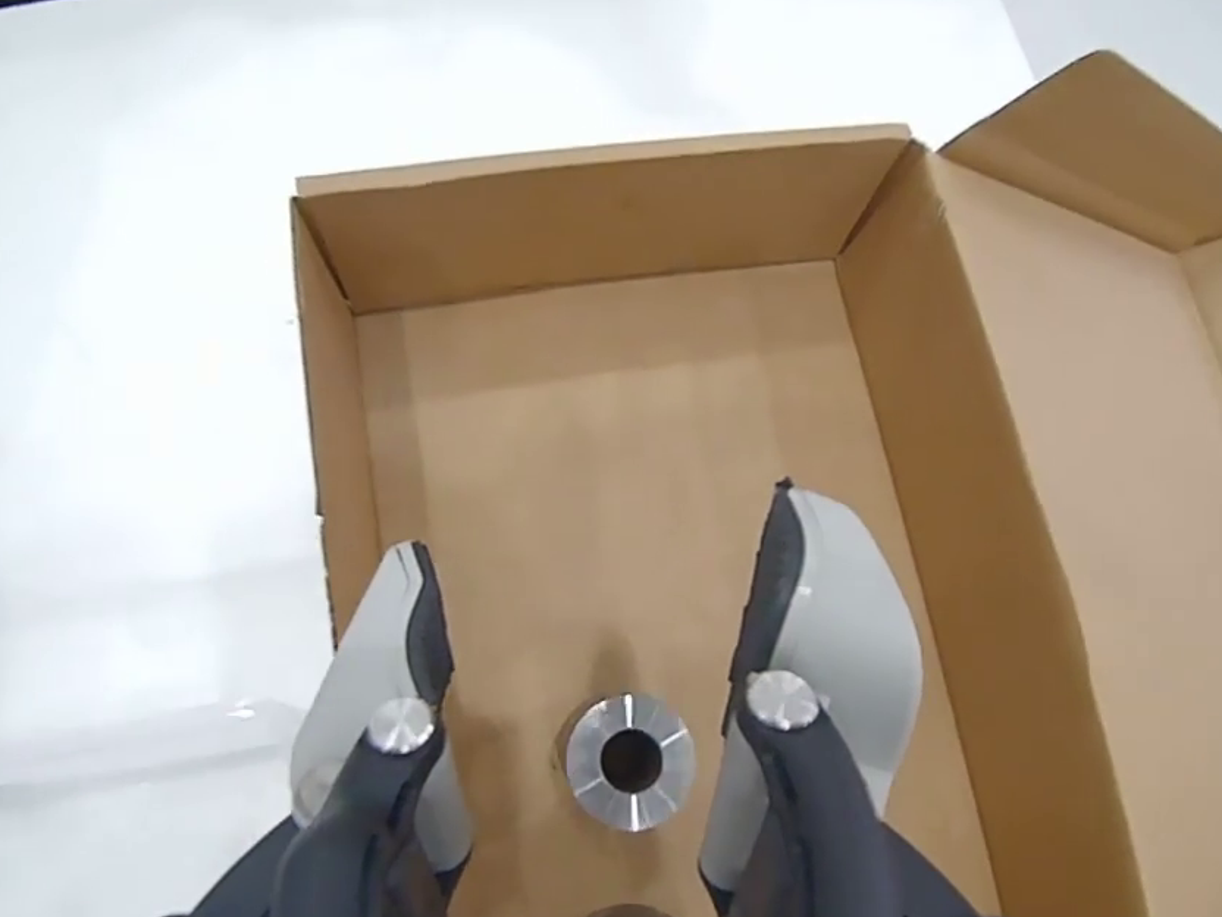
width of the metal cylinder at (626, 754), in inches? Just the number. 1.6
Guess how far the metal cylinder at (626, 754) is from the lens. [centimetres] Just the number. 23.1
